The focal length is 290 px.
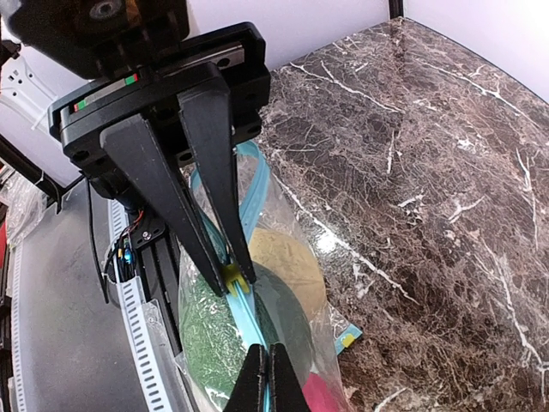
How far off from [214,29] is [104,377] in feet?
2.17

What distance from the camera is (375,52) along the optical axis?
1.776 feet

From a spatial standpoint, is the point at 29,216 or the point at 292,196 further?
the point at 29,216

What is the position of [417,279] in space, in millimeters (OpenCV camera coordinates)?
(177, 85, 308)

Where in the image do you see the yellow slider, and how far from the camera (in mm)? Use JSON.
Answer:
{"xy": [236, 276], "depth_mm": 117}

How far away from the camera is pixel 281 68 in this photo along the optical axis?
0.60 metres

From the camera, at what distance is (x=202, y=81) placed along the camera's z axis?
0.10m

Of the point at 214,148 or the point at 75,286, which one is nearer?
the point at 214,148

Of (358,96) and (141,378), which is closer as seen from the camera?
(141,378)

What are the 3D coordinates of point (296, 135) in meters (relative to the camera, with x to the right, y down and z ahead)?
(0.050, -0.119, 0.479)

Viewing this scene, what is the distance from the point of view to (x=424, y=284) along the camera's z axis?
303 mm

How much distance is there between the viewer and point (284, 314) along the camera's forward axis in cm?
12.3

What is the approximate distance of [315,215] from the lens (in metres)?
0.39

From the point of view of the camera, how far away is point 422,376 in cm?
25.1

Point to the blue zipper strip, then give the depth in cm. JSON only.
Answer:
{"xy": [246, 311], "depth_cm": 10.9}

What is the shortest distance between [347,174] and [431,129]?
0.16 meters

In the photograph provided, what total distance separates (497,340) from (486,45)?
0.58 metres

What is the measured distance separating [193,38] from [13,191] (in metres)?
0.95

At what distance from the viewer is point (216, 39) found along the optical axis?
107mm
